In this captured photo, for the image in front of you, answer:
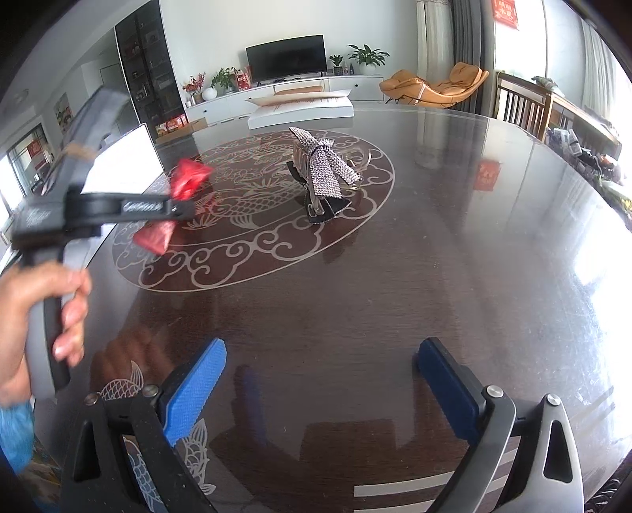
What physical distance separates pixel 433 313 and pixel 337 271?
0.215 feet

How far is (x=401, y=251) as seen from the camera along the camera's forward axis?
6.42 inches

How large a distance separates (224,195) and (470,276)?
0.801 feet

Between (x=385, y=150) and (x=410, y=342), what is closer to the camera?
(x=410, y=342)

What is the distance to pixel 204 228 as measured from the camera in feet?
0.68

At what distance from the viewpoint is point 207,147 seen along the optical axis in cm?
37.9

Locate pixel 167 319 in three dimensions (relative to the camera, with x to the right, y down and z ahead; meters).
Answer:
(-0.107, 0.033, 0.146)

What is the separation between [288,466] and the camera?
8.7cm

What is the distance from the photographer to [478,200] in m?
0.20

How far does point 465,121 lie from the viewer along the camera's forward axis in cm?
38.4

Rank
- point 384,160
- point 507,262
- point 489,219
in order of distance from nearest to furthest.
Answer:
point 507,262, point 489,219, point 384,160

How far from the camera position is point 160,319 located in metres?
0.15

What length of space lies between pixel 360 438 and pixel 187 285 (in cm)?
15.4

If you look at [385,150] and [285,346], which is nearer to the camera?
[285,346]

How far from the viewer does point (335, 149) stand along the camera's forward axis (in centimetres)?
28.7

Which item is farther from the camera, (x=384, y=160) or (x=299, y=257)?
(x=384, y=160)

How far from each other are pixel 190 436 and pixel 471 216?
0.854 feet

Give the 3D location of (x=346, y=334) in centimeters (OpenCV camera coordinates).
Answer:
(1.5, 3.4, 12.9)

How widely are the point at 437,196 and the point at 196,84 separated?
131.89 inches

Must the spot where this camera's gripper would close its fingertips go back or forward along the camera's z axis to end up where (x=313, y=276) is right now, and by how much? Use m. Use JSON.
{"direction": "forward", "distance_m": 0.028}

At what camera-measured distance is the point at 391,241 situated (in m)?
0.17

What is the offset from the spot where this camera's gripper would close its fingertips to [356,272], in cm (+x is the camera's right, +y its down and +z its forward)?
(2.3, -3.7, 2.7)

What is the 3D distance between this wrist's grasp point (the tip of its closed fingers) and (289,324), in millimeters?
20

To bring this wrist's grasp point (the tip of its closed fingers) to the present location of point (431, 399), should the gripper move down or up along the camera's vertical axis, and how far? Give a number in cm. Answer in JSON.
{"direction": "down", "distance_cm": 2.6}

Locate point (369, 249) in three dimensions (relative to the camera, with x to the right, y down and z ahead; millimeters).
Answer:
(35, -16, 167)

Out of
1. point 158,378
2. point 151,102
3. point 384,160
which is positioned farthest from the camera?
point 151,102

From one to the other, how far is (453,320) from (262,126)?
46.4 cm
